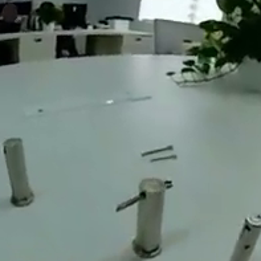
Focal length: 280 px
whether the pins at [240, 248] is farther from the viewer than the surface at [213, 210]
no
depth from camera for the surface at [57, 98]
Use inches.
roughly 23.2 in
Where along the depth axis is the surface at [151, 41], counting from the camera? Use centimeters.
roughly 327.7 cm
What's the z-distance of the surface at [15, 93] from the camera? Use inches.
roughly 24.8 in
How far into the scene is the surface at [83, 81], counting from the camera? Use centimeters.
roughly 74.3 cm
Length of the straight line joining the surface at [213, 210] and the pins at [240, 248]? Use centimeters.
roughly 10.2 cm
